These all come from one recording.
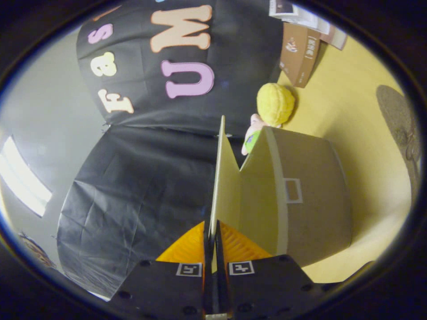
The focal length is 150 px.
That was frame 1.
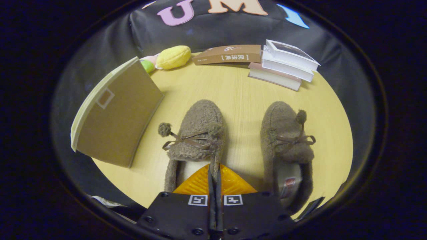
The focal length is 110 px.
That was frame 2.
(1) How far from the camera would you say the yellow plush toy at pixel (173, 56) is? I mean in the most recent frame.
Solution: About 346 mm.
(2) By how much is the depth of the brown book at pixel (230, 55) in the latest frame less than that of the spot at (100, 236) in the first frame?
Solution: 251 mm.
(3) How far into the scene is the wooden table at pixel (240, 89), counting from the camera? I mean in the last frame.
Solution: About 283 mm.
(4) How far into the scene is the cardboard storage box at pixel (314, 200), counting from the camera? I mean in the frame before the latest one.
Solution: About 148 mm.
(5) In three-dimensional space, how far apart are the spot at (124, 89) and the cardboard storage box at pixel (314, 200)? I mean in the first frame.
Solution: About 1137 mm.
